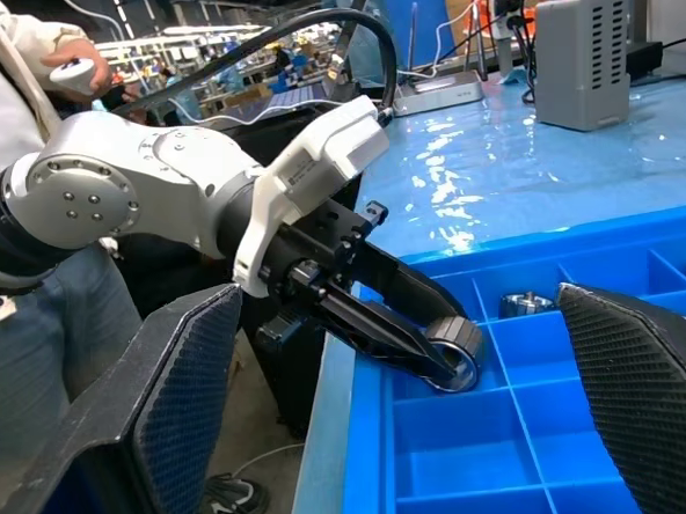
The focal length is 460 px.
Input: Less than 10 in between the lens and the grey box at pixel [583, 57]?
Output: nope
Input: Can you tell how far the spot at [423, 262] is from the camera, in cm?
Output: It's about 29.1 cm away.
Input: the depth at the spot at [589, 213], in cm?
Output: It's 42.4 cm away.
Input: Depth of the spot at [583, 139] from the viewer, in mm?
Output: I'd estimate 619 mm.
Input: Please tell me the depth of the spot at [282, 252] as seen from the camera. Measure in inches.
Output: About 8.4 in from the camera.
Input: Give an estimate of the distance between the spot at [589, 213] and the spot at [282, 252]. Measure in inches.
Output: They're about 13.2 in apart.
